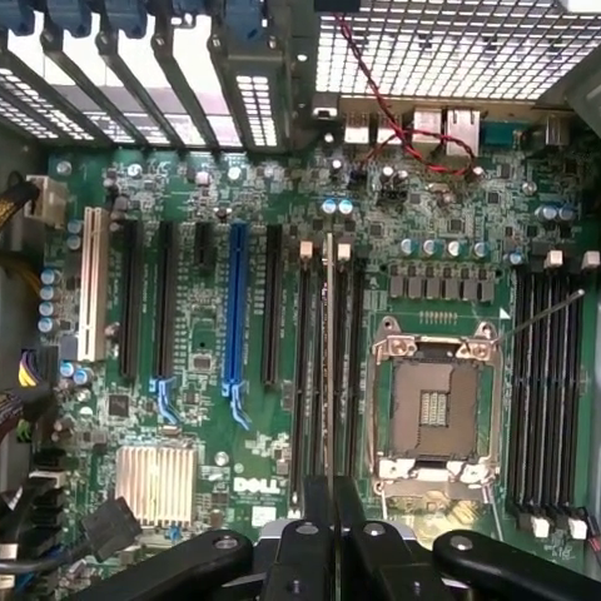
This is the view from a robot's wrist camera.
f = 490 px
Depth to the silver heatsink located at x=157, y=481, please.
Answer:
27.9 cm, roughly.
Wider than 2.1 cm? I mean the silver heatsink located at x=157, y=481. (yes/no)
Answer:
Yes.
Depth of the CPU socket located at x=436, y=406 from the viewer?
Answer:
That's 28.3 cm.
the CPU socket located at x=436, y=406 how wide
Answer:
Looks like 7.7 cm.
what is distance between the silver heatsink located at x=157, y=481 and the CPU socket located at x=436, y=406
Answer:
~16.5 cm
